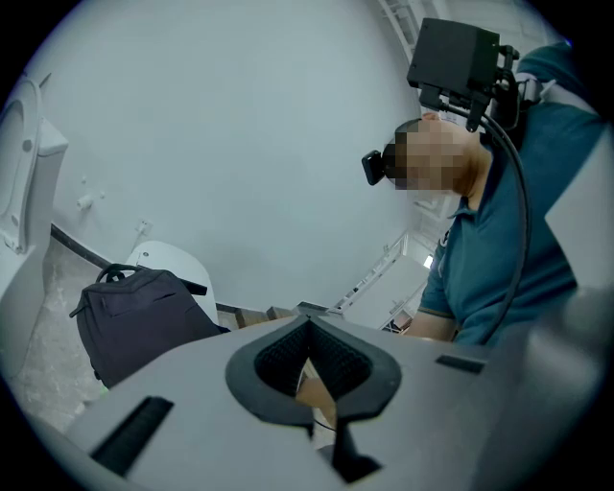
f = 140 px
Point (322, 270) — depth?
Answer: 1.480 m.
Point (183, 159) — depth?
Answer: 0.470 m.
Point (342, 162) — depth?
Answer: 0.881 m.
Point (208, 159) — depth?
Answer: 0.529 m.
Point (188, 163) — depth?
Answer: 0.490 m.
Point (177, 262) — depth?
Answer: 0.487 m.
